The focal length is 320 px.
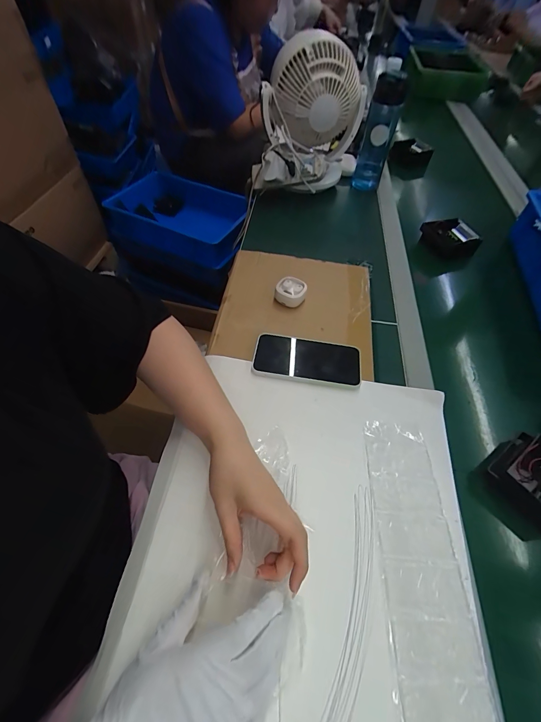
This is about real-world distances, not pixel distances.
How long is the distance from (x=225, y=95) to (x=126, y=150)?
0.90m

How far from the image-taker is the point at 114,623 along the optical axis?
0.34 meters

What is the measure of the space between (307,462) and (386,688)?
21.0cm

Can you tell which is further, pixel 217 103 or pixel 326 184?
pixel 217 103

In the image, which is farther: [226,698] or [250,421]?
[250,421]

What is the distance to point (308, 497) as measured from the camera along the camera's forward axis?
14.81 inches

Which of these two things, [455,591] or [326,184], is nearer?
[455,591]

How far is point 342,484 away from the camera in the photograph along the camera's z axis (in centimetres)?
38.9

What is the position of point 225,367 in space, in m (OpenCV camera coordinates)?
(-0.066, 0.009, 0.478)

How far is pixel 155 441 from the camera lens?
34.15 inches

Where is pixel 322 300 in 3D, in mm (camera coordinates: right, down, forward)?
(93, -109, 585)

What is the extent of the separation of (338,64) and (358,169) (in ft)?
0.77

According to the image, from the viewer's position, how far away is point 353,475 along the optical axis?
0.40m

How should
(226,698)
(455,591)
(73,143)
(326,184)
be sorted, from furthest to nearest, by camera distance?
(73,143), (326,184), (455,591), (226,698)

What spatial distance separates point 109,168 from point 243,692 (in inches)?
84.57

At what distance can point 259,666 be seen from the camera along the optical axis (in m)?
0.27

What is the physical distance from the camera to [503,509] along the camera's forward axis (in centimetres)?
41.5

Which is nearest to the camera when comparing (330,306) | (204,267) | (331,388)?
(331,388)

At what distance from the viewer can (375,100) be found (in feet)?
2.48

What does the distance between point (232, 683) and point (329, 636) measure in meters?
0.10

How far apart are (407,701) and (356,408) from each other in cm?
28.2

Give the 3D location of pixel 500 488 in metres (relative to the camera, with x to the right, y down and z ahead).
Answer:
(0.288, 0.160, 0.405)

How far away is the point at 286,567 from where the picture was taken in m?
0.30
